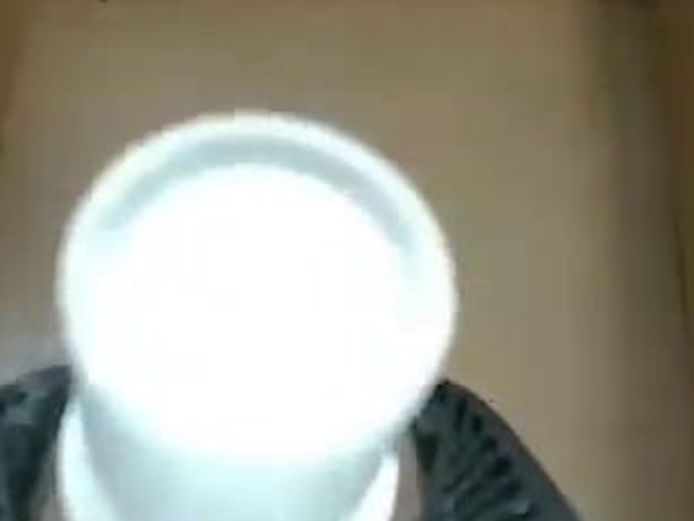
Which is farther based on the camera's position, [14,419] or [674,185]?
[674,185]

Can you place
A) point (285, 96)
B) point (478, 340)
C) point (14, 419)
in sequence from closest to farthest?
1. point (14, 419)
2. point (478, 340)
3. point (285, 96)

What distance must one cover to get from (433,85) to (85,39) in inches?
3.15

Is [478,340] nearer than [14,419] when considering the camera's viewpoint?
No

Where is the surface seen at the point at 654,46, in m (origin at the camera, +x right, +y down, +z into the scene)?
(0.066, -0.046, 0.225)

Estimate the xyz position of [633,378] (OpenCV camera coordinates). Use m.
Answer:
(0.053, 0.022, 0.200)

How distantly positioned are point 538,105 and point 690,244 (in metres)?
0.04

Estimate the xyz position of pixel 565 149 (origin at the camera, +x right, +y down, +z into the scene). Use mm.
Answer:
(45, -23, 218)

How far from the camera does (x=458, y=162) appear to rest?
21.7 cm

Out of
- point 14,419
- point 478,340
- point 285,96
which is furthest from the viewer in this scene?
point 285,96

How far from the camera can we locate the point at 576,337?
203mm

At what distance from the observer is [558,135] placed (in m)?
0.22

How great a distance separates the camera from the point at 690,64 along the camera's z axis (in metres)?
0.20

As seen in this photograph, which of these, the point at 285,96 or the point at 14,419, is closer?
the point at 14,419

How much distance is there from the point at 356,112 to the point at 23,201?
7.4 cm

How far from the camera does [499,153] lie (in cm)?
21.8

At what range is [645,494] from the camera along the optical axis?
191 mm

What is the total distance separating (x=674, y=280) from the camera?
206 mm

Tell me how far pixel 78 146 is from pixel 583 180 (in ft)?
0.35

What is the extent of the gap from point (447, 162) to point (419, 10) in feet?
0.13

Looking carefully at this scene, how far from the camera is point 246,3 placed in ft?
0.76

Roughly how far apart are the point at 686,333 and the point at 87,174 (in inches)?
4.90

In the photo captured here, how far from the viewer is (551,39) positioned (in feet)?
0.74
